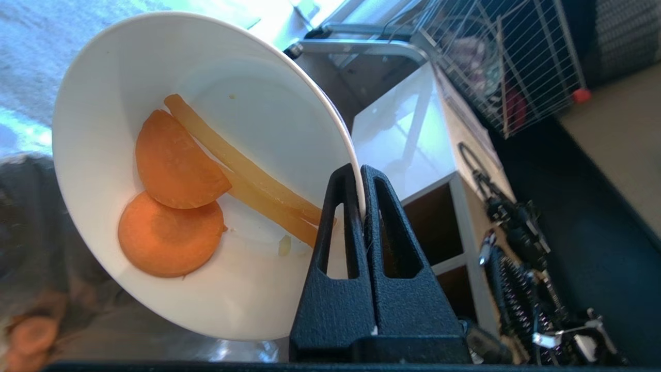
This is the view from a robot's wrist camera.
Give me the range from the camera to pixel (164, 131).
=> Somewhere near 16.2cm.
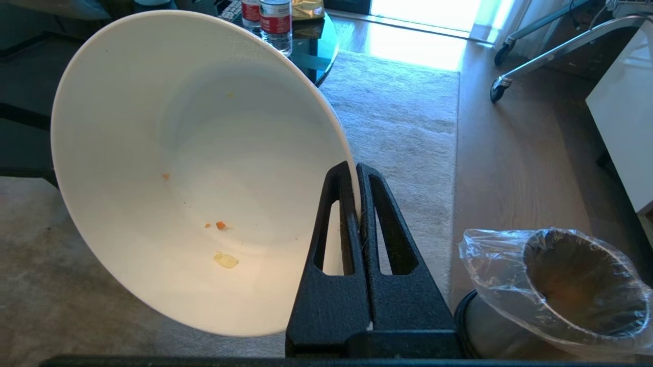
Give me the range from the camera to pixel (535, 331).
=> Somewhere near 52.0cm.
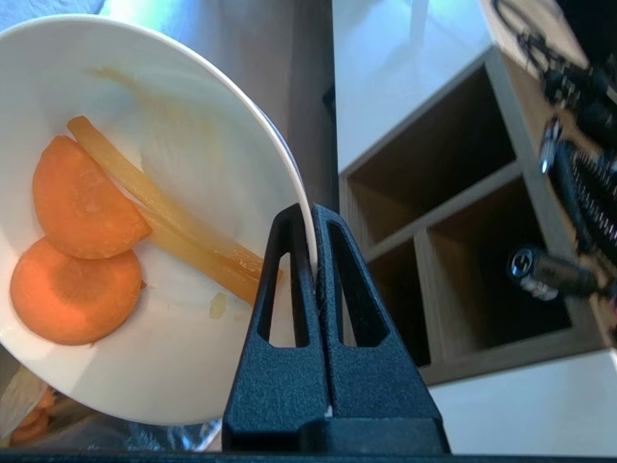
Give me the range from the camera to pixel (152, 395).
=> Somewhere near 16.0cm.
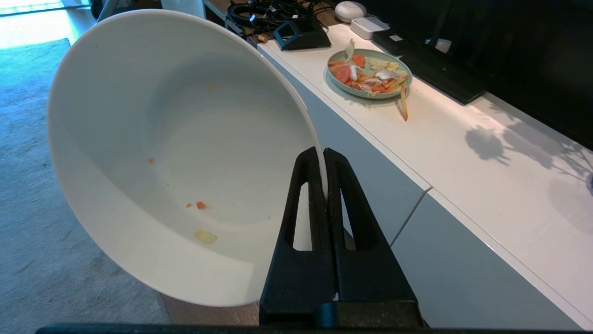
Give me the range from the camera to pixel (148, 83).
=> Somewhere near 15.4cm.
